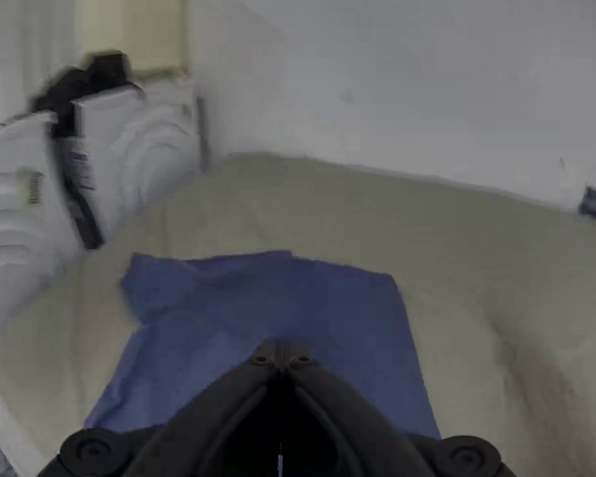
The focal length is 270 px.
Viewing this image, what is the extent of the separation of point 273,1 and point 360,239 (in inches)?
37.28

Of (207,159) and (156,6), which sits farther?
(207,159)

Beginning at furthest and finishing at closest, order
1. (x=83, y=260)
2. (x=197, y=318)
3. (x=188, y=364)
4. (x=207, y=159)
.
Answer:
(x=207, y=159), (x=83, y=260), (x=197, y=318), (x=188, y=364)

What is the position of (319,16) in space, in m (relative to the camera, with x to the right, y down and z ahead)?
(0.090, -0.808, 0.774)

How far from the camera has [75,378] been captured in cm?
26.8

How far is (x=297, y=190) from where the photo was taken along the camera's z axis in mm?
785

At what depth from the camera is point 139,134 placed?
2.310 ft

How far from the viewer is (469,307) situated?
41.2cm

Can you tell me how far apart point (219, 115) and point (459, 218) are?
1.025 m

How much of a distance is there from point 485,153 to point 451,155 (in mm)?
148

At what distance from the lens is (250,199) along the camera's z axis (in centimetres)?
72.9

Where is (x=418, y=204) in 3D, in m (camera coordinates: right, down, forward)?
(0.353, -0.096, 0.750)

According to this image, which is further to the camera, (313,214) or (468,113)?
(468,113)

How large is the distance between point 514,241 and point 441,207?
243 mm

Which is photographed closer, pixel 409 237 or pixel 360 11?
pixel 409 237

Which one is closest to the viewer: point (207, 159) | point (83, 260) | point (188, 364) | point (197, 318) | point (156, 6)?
point (188, 364)

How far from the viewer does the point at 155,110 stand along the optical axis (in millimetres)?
750

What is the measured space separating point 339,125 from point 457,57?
1.752ft

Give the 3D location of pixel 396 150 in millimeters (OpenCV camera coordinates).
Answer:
(385, -340, 981)

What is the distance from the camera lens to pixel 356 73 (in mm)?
866

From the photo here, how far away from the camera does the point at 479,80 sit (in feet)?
2.422

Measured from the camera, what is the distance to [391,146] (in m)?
0.980

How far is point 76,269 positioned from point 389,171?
1077mm
